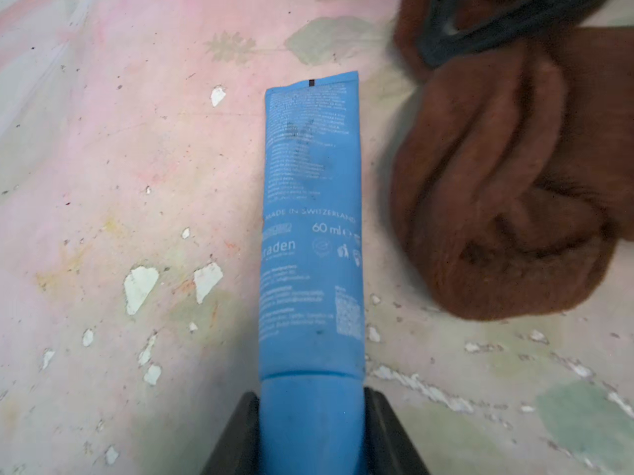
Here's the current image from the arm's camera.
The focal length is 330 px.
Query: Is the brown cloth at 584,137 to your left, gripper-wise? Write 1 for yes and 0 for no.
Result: 0
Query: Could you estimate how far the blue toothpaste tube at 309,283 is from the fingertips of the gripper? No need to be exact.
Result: about 1 inch
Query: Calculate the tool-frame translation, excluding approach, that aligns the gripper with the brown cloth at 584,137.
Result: right: 3.2 inches, then up: 2.4 inches
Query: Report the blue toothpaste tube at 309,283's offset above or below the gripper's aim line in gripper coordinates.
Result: up: 1.0 inches
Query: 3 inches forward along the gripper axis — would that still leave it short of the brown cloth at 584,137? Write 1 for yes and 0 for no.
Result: 0
